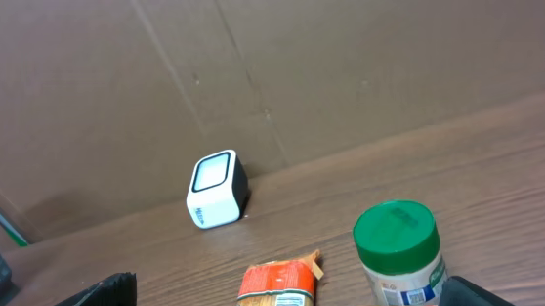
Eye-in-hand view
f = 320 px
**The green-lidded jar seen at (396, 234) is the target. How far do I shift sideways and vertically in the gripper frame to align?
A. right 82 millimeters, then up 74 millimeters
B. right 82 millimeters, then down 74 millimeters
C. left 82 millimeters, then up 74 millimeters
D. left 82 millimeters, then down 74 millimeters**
B

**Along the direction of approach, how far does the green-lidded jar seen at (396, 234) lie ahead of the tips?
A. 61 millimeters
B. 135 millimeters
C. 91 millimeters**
B

